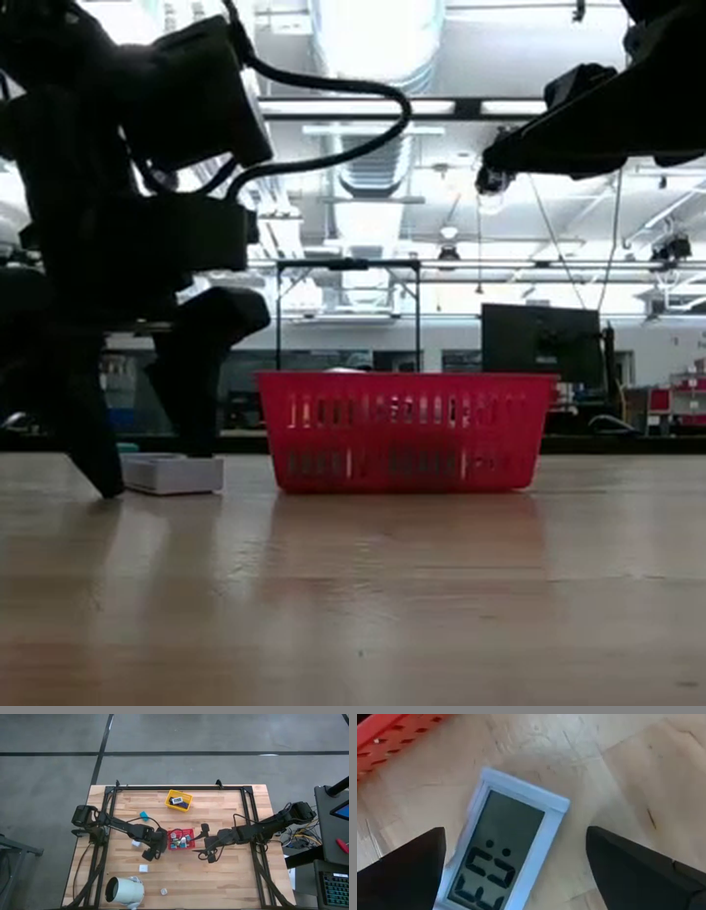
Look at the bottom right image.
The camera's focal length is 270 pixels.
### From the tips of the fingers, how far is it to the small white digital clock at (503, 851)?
0.9 in

